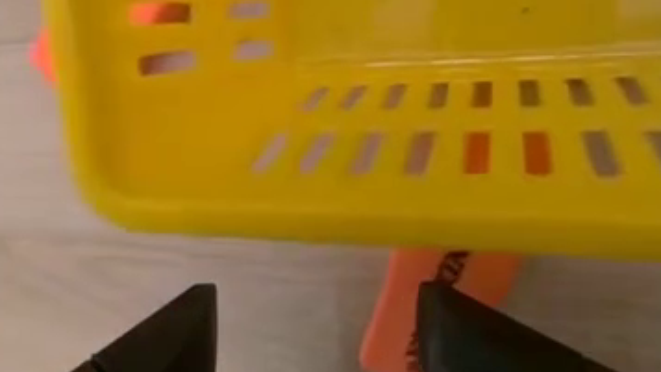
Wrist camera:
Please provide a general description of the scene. A slotted plastic basket fills much of the upper part of the view, above a light surface. An orange object with dark lettering lies partly beneath it, and another orange item is partly visible at the upper left. Two dark gripper fingers extend into the view from the bottom edge.
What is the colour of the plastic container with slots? Yellow
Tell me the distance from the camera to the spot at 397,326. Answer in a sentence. It's about 12.4 cm away.
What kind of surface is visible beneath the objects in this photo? A pale, wood-like surface
